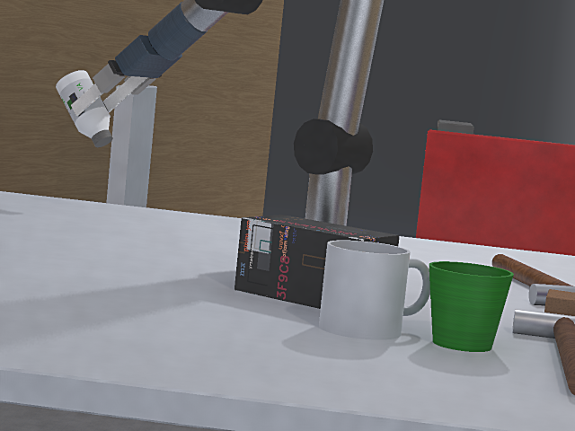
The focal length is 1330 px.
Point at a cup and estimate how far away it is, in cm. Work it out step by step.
Position in the image: (466, 303)
Endpoints: (430, 302), (502, 311)
Span in the image = sqrt((502 - 430)^2 + (311 - 302)^2) = 73 px
Real span: about 7.3 cm
Depth = focal length * real span / span in the image = 1330 * 7.3 / 73 = 133.0 cm
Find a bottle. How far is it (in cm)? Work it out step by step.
Position in the image: (92, 115)
Endpoints: (68, 74), (105, 144)
Span in the image = sqrt((105 - 68)^2 + (144 - 74)^2) = 79 px
Real span: about 12.3 cm
Depth = focal length * real span / span in the image = 1330 * 12.3 / 79 = 207.1 cm
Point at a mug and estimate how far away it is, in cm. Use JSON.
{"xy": [368, 289], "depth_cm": 134.5}
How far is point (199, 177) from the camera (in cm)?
643.8
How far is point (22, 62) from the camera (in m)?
5.245
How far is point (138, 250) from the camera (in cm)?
178.3
